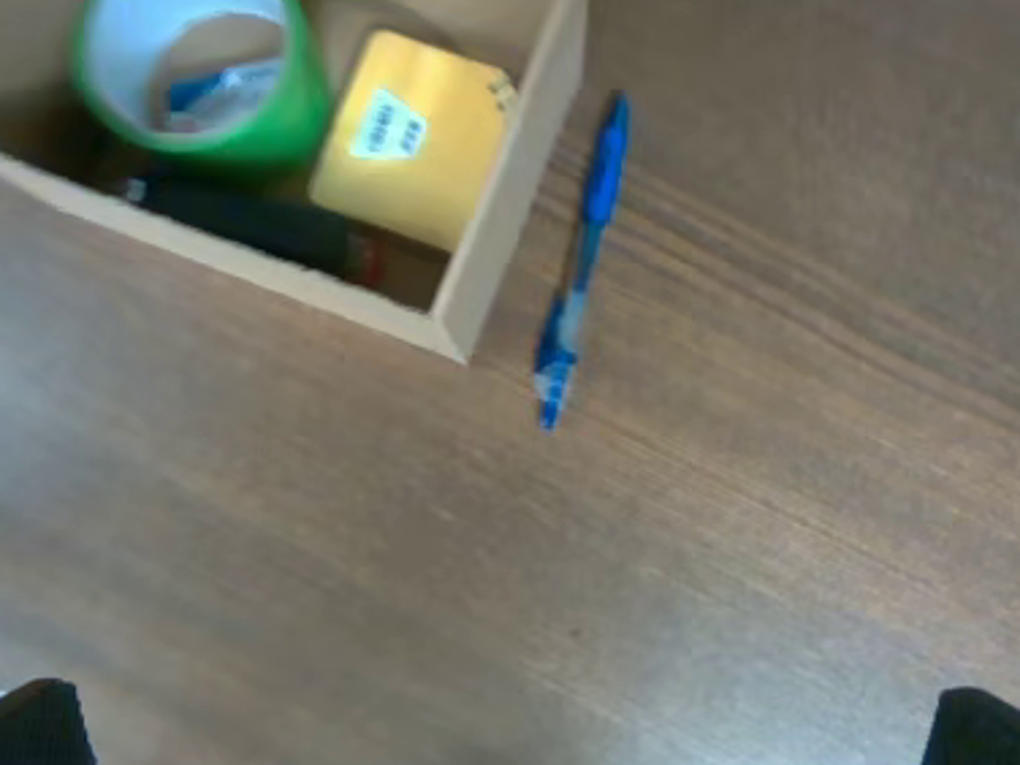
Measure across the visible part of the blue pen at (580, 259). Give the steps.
Actual size ~ 14.6 cm
Edges: (540, 425), (622, 93)
Apparent size = sqrt((622 - 540)**2 + (425 - 93)**2) = 342 px
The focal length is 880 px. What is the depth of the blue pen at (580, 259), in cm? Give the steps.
Distance from the camera = focal length * actual size / apparent size = 880 * 14.6 / 342 = 37.6 cm
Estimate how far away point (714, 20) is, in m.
0.382
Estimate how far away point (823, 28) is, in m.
0.381
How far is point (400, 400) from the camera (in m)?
0.374
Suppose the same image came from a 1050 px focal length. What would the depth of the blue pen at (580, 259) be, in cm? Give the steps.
Distance from the camera = focal length * actual size / apparent size = 1050 * 14.6 / 342 = 44.8 cm
